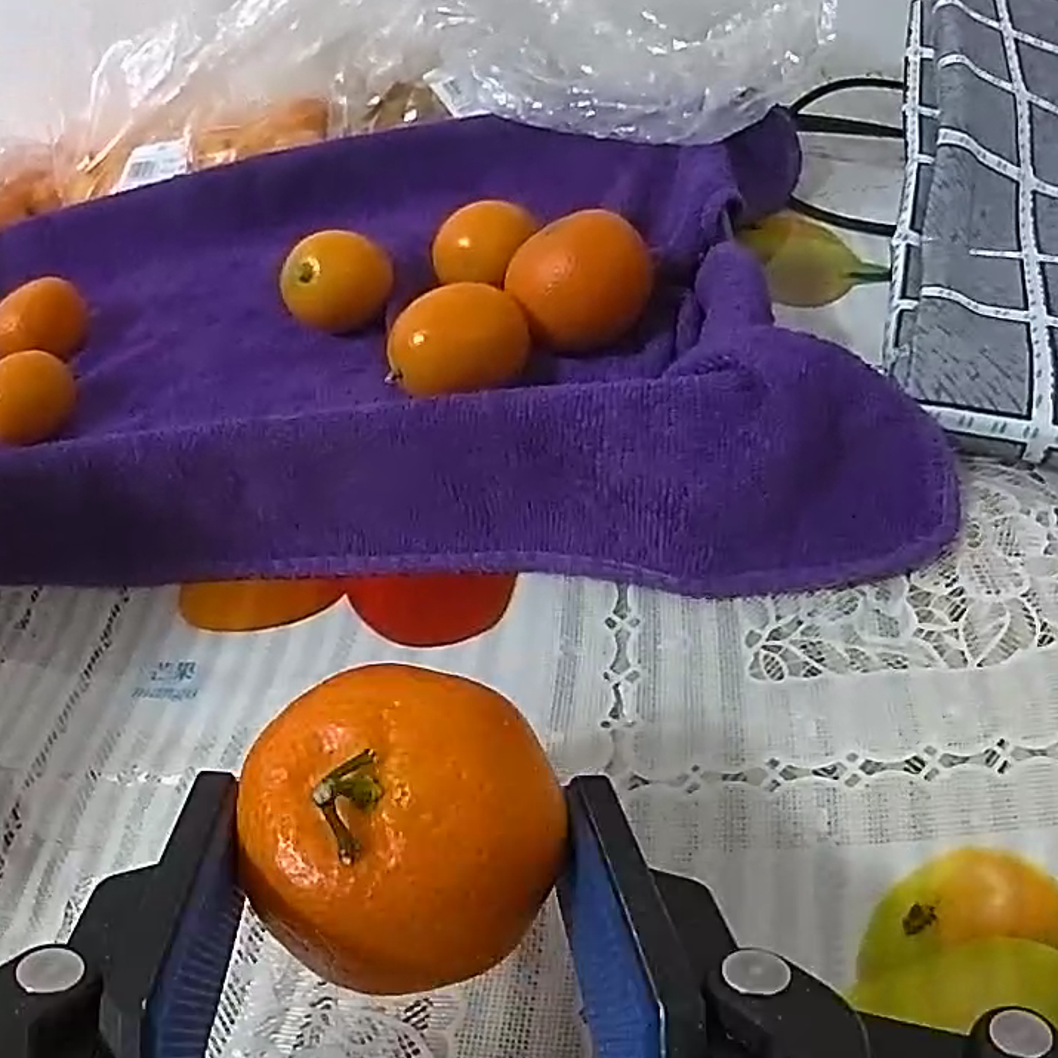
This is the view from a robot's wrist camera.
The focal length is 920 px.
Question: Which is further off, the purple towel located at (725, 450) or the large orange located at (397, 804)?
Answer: the purple towel

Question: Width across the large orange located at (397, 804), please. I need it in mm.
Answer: 38 millimetres

